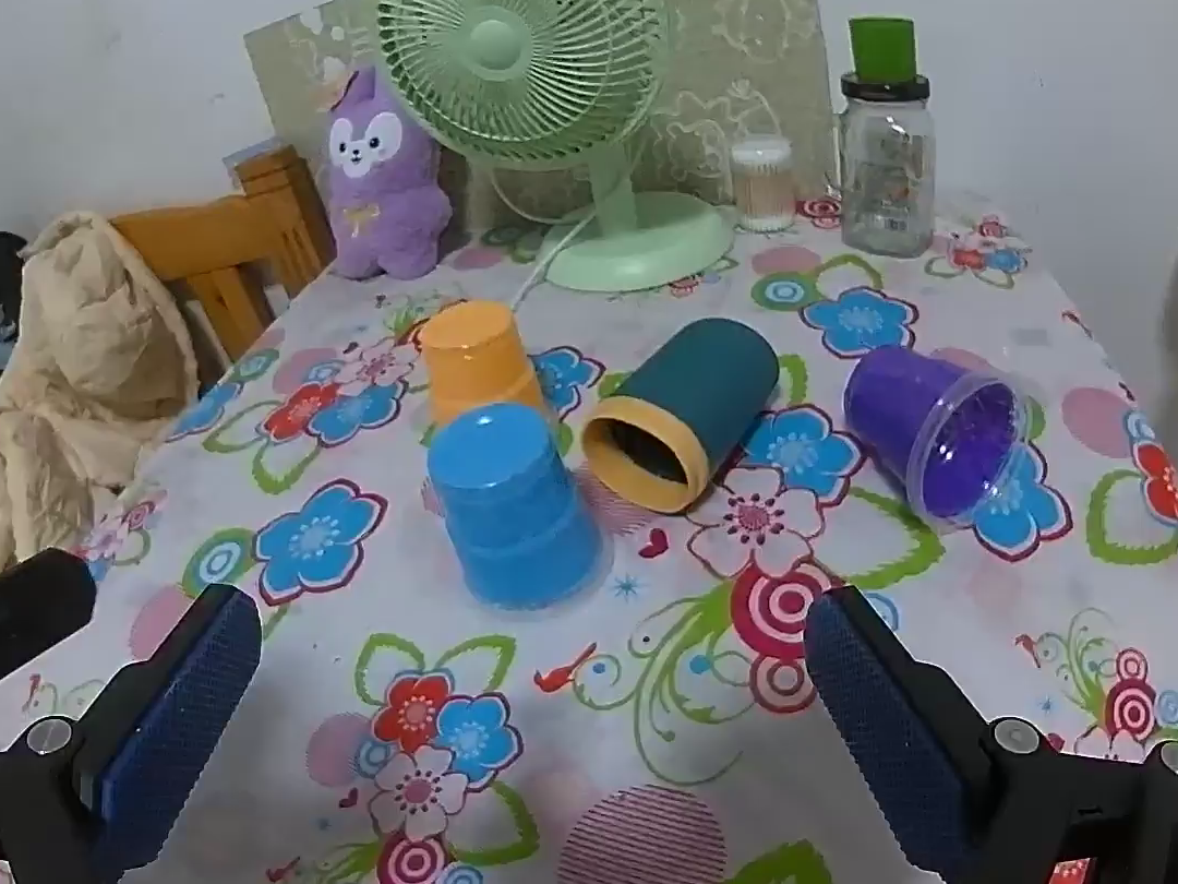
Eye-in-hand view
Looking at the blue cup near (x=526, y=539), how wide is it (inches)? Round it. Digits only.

2

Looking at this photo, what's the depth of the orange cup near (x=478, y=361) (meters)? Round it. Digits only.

0.35

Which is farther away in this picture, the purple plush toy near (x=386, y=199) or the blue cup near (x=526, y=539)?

purple plush toy

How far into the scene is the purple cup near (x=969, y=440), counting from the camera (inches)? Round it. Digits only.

11

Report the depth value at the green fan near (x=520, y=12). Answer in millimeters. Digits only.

375

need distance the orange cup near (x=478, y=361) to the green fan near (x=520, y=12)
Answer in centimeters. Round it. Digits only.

23

